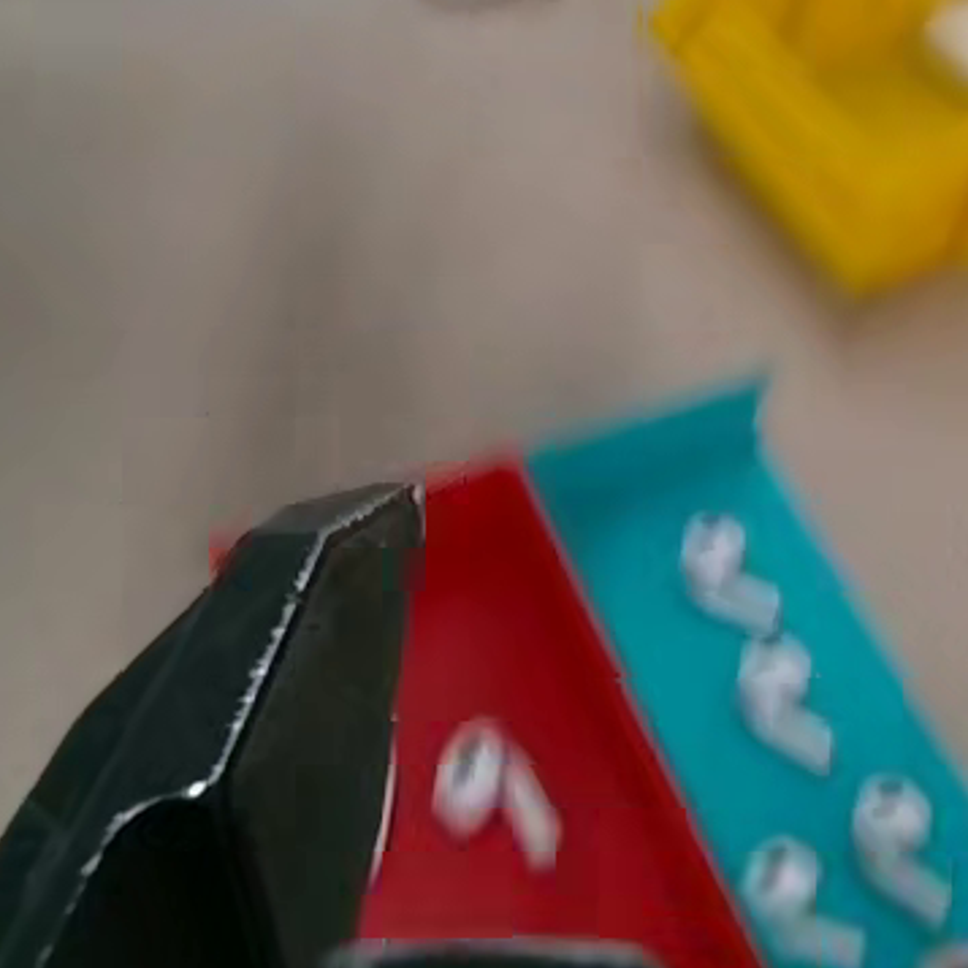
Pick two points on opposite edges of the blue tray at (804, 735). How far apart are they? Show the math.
Real size ≈ 14.0 cm
Edges: (609, 428), (938, 945)
Size in the image = √((938 - 609)² + (945 - 428)²) = 613 px
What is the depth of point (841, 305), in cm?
34.2
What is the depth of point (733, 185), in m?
0.366
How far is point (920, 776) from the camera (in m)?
0.258
